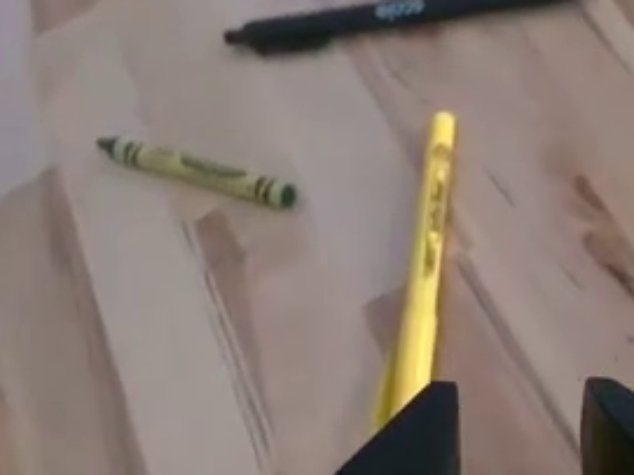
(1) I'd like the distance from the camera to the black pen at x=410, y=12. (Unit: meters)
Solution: Depth: 0.288 meters.
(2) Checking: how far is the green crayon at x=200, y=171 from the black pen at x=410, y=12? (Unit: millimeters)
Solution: Somewhere around 99 millimeters.
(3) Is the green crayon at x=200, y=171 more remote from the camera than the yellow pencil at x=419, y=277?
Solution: yes
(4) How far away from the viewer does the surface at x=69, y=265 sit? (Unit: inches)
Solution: Roughly 12.0 inches.
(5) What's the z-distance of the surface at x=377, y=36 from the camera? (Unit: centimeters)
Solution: The depth is 29.8 centimeters.
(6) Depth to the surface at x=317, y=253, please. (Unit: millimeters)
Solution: 270 millimeters.
